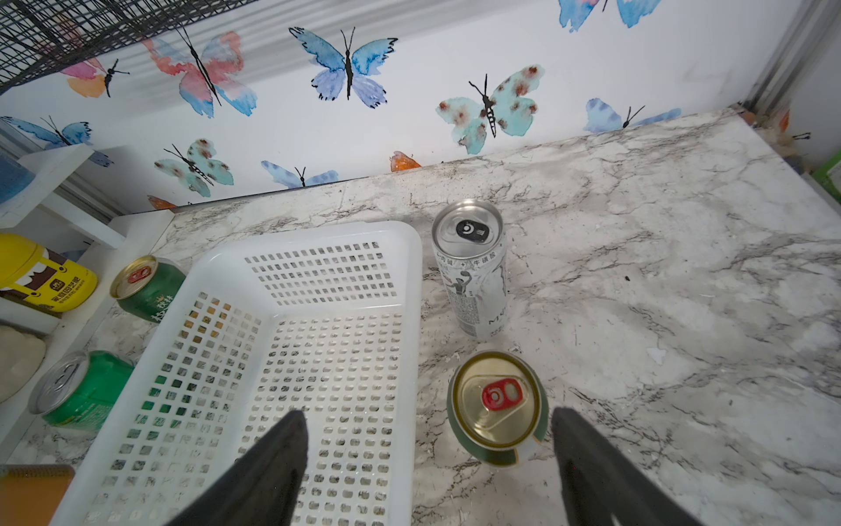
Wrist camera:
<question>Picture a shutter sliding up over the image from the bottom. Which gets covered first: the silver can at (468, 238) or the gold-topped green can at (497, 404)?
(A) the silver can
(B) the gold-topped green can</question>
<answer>B</answer>
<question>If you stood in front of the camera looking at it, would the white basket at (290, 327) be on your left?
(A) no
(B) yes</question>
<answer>A</answer>
